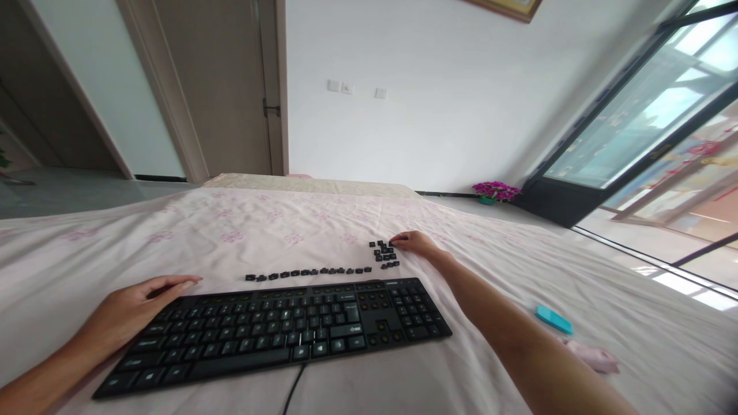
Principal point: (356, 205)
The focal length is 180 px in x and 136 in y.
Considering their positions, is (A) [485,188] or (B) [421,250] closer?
(B) [421,250]

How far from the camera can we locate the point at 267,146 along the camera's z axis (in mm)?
1835

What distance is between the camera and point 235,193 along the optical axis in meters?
0.685

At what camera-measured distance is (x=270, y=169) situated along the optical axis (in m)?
2.018

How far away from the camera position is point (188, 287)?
297 millimetres

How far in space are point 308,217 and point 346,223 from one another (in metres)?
0.129

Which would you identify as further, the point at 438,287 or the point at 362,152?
the point at 362,152

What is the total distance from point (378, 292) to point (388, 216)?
0.387 metres

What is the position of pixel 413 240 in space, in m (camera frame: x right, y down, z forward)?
(0.140, 0.115, 0.444)

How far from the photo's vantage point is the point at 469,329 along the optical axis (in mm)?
313

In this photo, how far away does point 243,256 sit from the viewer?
1.328 feet

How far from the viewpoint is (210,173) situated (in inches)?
75.87

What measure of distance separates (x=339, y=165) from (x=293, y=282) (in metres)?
1.591

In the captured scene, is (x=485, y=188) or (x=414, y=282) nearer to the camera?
(x=414, y=282)

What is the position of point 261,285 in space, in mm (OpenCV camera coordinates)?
(-181, 202, 340)

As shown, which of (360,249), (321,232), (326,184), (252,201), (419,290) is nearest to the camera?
(419,290)

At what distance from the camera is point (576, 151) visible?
7.724ft

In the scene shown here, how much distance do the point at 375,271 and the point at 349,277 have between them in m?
0.066

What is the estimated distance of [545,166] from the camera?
218.1 cm

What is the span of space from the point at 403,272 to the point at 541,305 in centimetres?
29.4

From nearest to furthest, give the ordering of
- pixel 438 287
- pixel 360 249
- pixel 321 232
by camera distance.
pixel 438 287, pixel 360 249, pixel 321 232

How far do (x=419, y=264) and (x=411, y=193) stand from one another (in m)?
0.624

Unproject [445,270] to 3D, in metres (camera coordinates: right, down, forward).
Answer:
(0.175, 0.172, 0.357)
